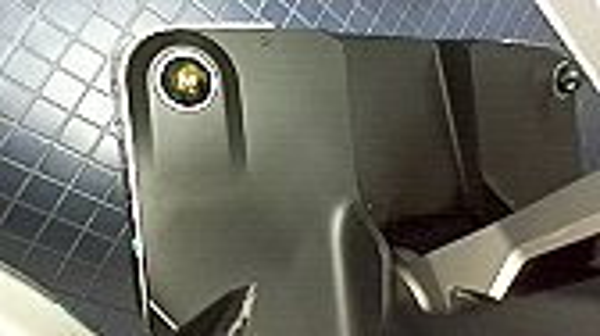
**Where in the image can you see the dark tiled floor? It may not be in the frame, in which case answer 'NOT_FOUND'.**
(55, 134)

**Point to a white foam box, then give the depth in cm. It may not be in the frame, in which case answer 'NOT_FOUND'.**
NOT_FOUND

